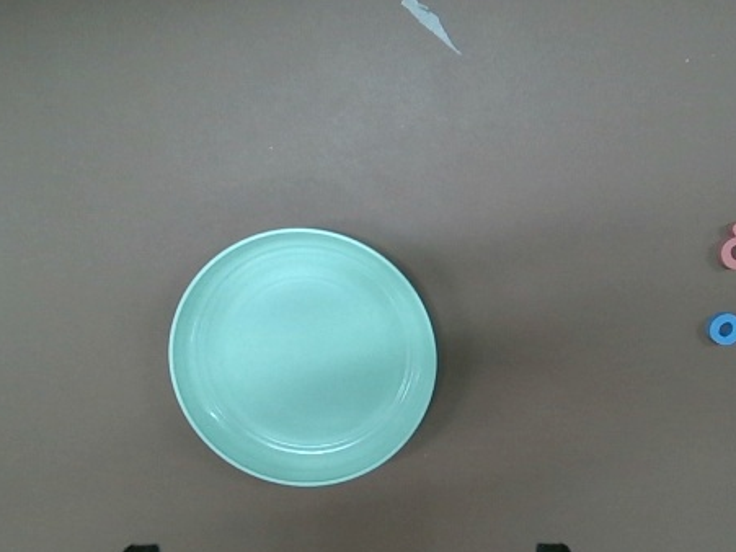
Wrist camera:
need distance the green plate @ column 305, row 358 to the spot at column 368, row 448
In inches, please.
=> 3.3
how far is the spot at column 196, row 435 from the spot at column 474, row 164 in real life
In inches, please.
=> 11.9
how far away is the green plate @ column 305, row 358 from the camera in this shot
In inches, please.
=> 19.2
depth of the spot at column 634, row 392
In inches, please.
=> 19.1
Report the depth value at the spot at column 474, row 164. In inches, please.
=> 18.4
